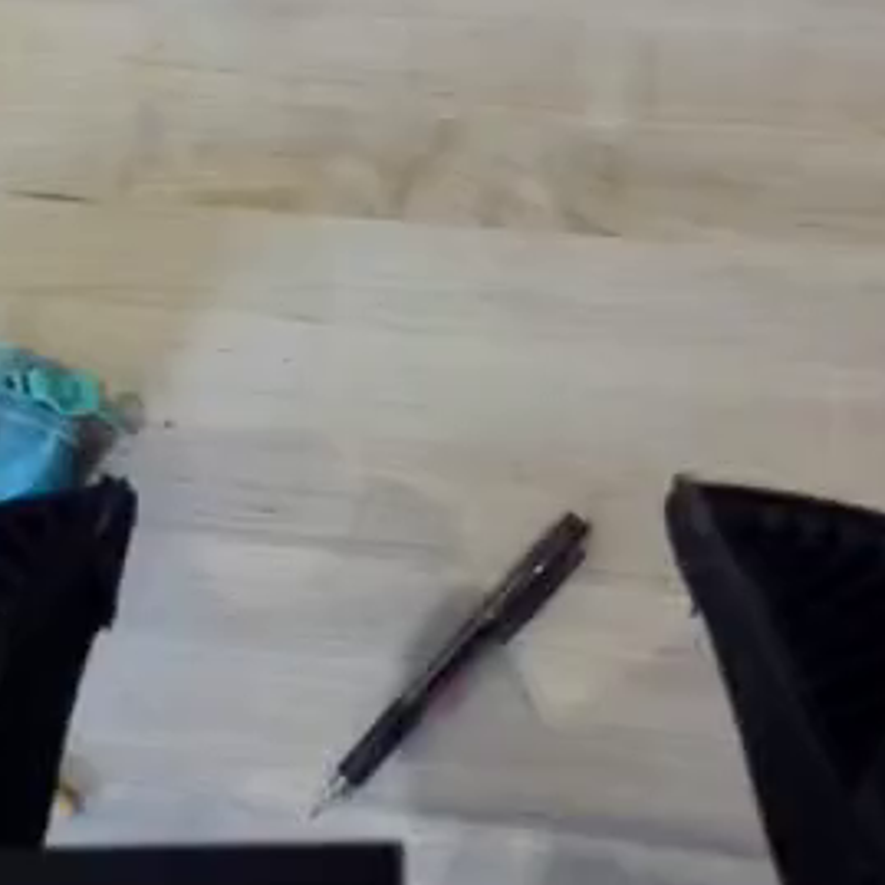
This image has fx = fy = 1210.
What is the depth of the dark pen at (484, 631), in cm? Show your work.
Actual span ≈ 14.8 cm
Opposite edges: (314, 813), (587, 523)
Span in the image = √((587 - 314)² + (813 - 523)²) = 398 px
Distance = focal length × actual span / span in the image = 1210 × 14.8 / 398 = 45.0 cm
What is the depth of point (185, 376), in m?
0.49
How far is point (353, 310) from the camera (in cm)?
48.7
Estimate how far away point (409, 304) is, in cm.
48.5
